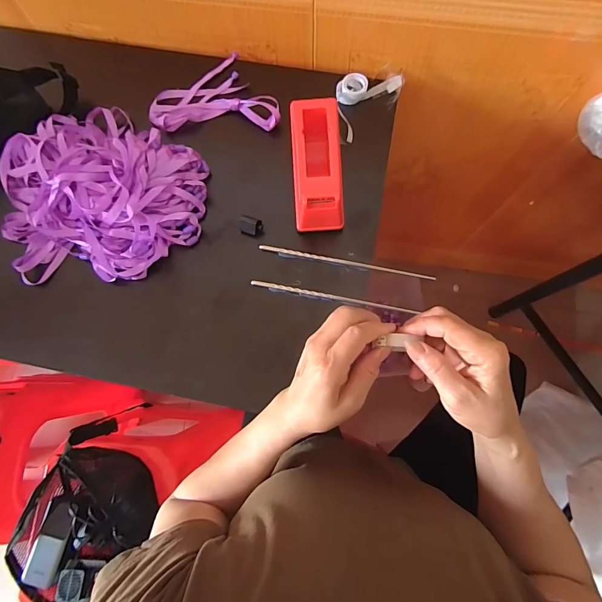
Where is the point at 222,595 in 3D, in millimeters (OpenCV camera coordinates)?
(-51, 193, 234)

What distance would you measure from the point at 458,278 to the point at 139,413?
3.699ft

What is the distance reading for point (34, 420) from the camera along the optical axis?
2.558ft

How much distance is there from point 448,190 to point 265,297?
1.922 ft

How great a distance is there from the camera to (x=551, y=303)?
125.3 cm

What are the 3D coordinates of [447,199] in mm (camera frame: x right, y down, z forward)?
(351, -243, 850)

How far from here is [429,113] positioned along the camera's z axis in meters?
0.608

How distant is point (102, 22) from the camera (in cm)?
55.0

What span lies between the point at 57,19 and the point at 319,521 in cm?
78.4

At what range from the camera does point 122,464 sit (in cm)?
63.5

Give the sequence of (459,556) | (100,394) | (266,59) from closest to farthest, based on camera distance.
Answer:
1. (459,556)
2. (266,59)
3. (100,394)

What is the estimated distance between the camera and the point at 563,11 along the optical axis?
440 mm

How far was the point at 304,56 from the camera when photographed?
543 millimetres

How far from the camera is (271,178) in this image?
19.93 inches

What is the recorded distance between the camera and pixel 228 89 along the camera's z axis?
534mm

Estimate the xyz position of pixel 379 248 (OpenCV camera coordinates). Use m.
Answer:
(0.247, -0.167, 1.122)

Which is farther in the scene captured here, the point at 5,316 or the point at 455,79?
the point at 455,79

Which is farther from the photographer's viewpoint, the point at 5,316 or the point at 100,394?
the point at 100,394

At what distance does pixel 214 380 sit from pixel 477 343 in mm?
299

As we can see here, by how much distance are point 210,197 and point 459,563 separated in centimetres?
48.1

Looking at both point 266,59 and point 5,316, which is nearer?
point 5,316

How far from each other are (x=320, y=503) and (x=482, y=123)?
0.651 metres

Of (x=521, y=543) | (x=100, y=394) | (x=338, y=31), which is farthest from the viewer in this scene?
(x=100, y=394)
